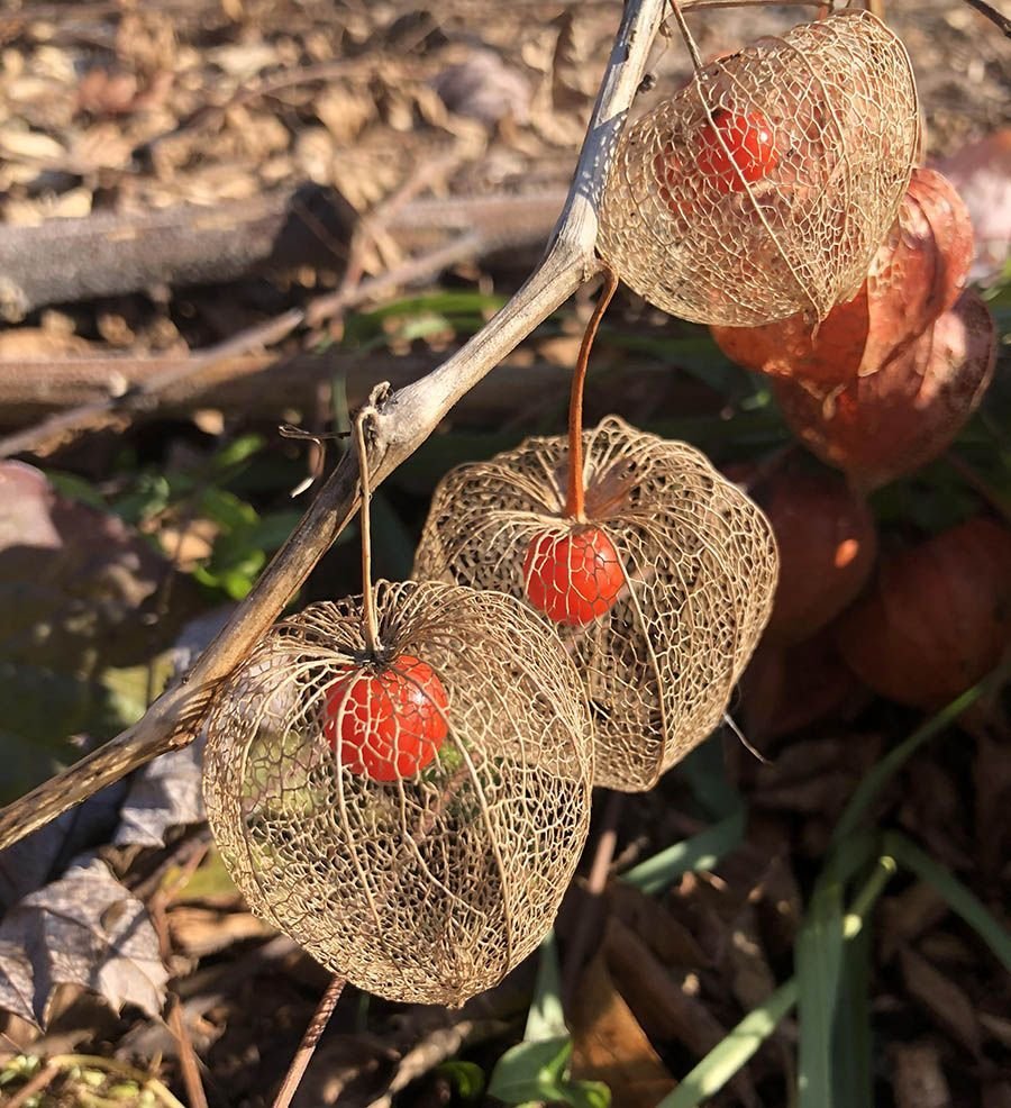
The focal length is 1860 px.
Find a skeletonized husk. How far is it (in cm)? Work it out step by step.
Pixel: (420, 831)
Endpoints: (393, 999), (420, 584)
Size in pixels = sqrt((420 - 393)^2 + (999 - 584)^2) = 416 px
Real size ≈ 4.7 cm
Distance from the camera = focal length * real size / size in pixels = 1860 * 4.7 / 416 = 21.0 cm
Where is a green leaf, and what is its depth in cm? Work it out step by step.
Pixel: (768, 1011)
Endpoints: (681, 1106), (894, 863)
Size in pixels = sqrt((894 - 681)^2 + (1106 - 863)^2) = 323 px
Real size ≈ 4.5 cm
Distance from the camera = focal length * real size / size in pixels = 1860 * 4.5 / 323 = 25.9 cm
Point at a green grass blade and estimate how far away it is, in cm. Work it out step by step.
Pixel: (688, 855)
Endpoints: (629, 883), (744, 825)
Size in pixels = sqrt((744 - 629)^2 + (883 - 825)^2) = 129 px
Real size ≈ 2.0 cm
Distance from the camera = focal length * real size / size in pixels = 1860 * 2.0 / 129 = 28.8 cm
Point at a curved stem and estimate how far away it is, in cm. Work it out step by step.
Pixel: (576, 400)
Endpoints: (567, 515), (606, 268)
Size in pixels = sqrt((606 - 567)^2 + (515 - 268)^2) = 250 px
Real size ≈ 3.0 cm
Distance from the camera = focal length * real size / size in pixels = 1860 * 3.0 / 250 = 22.3 cm
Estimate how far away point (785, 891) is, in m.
0.29
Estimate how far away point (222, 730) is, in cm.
20.8
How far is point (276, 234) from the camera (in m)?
0.37
